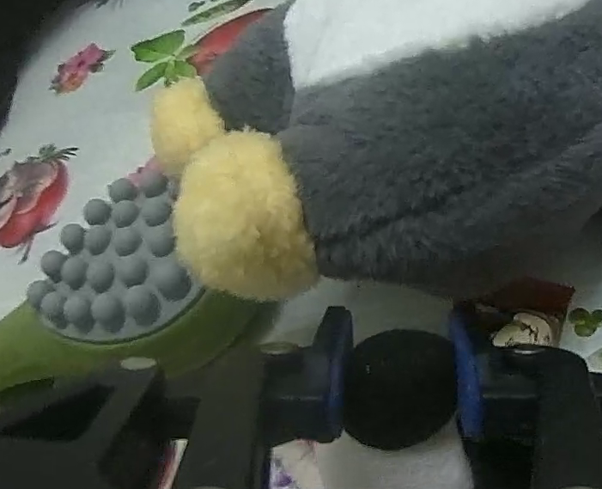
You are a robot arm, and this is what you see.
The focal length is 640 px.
The estimated distance from the surface at x=480, y=204 to the surface at x=127, y=283 is 6.0 in.
The depth of the surface at x=224, y=215 is 6.7 in.
In this image, the depth of the surface at x=127, y=283 is roughly 10.0 in.
The straight-line distance between the surface at x=537, y=367 and the surface at x=173, y=349 is 7.0 in.
